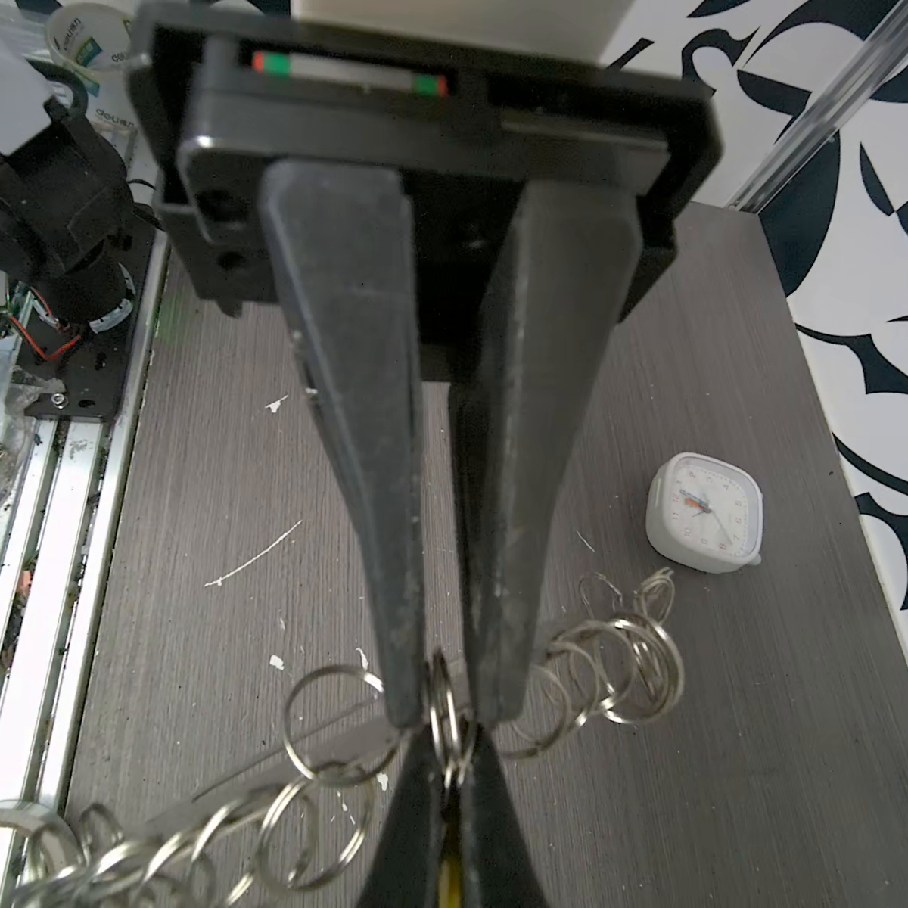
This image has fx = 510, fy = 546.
Q1. For a two-finger grasp, how wide is the white clock?
1: 5 centimeters
2: 10 centimeters
A1. 2

